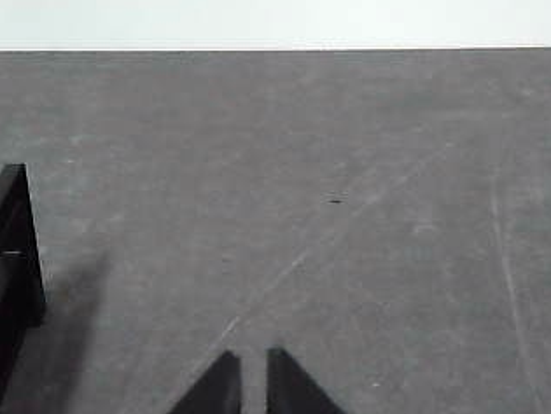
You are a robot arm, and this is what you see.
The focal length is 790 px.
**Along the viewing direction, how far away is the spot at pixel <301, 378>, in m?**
Depth: 0.111 metres.

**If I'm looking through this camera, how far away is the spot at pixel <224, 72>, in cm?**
It's roughly 66.7 centimetres from the lens.

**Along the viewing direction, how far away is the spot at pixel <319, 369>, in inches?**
Roughly 13.3 inches from the viewpoint.

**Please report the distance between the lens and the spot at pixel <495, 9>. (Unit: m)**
Roughly 0.724 metres from the viewpoint.

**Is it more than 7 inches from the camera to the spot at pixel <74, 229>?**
Yep.

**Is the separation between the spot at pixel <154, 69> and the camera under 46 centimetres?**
Nope.

